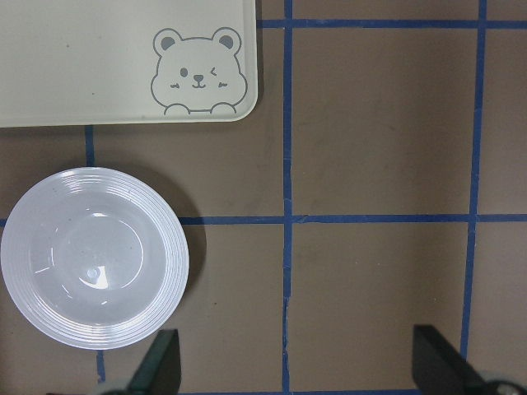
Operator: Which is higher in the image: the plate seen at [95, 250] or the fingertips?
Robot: the plate seen at [95, 250]
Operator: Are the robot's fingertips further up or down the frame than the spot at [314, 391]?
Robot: up
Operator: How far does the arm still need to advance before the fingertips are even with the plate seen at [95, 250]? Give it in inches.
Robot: 12.4 inches
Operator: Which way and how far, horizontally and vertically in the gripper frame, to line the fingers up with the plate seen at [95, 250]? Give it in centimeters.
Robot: left by 22.5 centimeters / down by 4.4 centimeters
